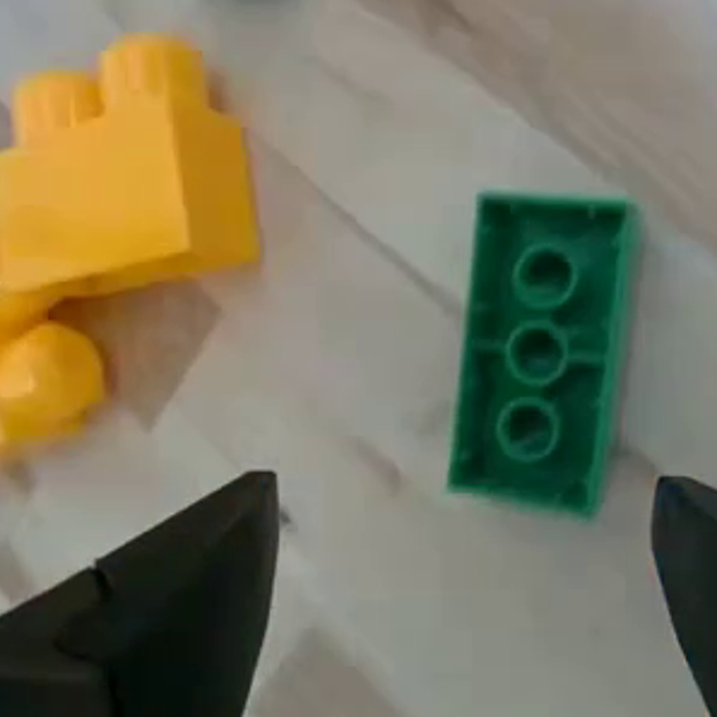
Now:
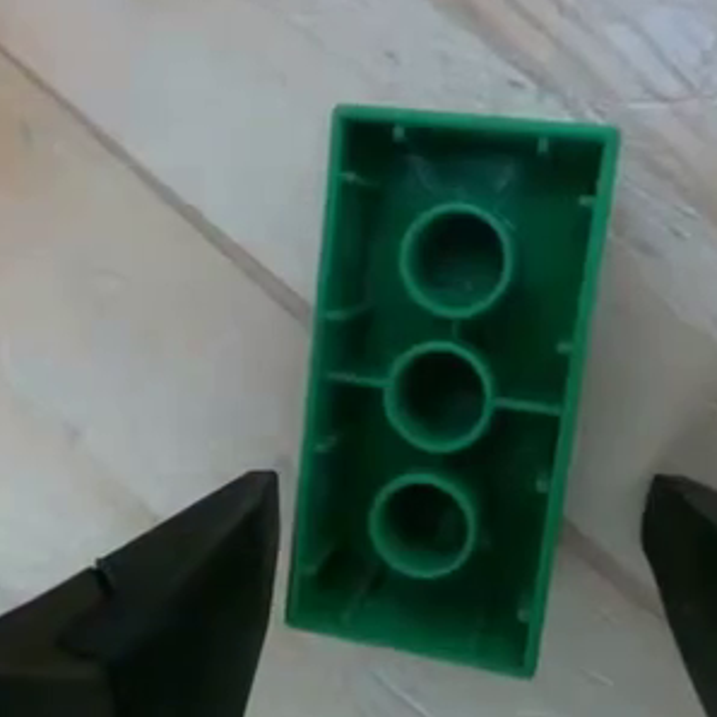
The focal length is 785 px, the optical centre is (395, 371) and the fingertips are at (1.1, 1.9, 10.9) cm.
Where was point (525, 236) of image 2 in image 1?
[583, 262]
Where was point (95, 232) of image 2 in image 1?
[333, 267]
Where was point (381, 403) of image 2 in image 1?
[504, 358]
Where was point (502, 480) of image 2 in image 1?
[572, 401]
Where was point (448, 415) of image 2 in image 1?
[542, 364]
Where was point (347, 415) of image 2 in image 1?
[483, 366]
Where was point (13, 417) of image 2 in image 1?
[279, 382]
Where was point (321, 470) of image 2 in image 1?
[468, 399]
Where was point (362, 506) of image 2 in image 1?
[492, 419]
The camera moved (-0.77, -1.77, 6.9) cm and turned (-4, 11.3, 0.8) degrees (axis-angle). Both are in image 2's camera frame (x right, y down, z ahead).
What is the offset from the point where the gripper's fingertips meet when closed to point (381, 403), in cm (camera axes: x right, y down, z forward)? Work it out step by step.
In image 1: (504, 358)
Lens distortion: small
Without the rotation = (504, 358) rotated by (4, -11.3, -0.8) degrees = (348, 303)
Disparity in y = 303 - 403 = -100 px
Pixels from centre = 303 - 371 = -68 px
Depth = (focal length * move down - pixels from centre * move ahead) / disparity = (785 * (-1.77) - (-68) * 6.9) / (-100) = (-1389.45 - (-469.2)) / (-100) = -920.25 / (-100) = 9.2 cm
Right of the camera = (x - centre x) * depth / focal length = (381 - 395) * 9.2 / 785 = -0.2 cm
Down from the camera = (y - centre y) * depth / focal length = (403 - 371) * 9.2 / 785 = 0.4 cm
Offset = (right, down, depth) - fingertips = (-0.2, 0.4, 9.2) - (1.1, 1.9, 10.9) = (-1.3, -1.5, -1.7) cm
Between the fingers? no
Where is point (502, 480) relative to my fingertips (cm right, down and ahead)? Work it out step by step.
In image 1: (572, 401)
Lens distortion: small
Without the rotation = (572, 401) rotated by (4, -11.3, -0.8) degrees = (414, 345)
Disparity in y = 345 - 480 = -135 px
Pixels from centre = 345 - 371 = -26 px
Depth = (focal length * move down - pixels from centre * move ahead) / disparity = (785 * (-1.77) - (-26) * 6.9) / (-135) = (-1389.45 - (-179.4)) / (-135) = -1210.05 / (-135) = 9.0 cm
Right of the camera = (x - centre x) * depth / focal length = (502 - 395) * 9.0 / 785 = 1.2 cm
Down from the camera = (y - centre y) * depth / focal length = (480 - 371) * 9.0 / 785 = 1.2 cm
Offset = (right, down, depth) - fingertips = (1.2, 1.2, 9.0) - (1.1, 1.9, 10.9) = (0.1, -0.7, -1.9) cm
Between the fingers? maybe
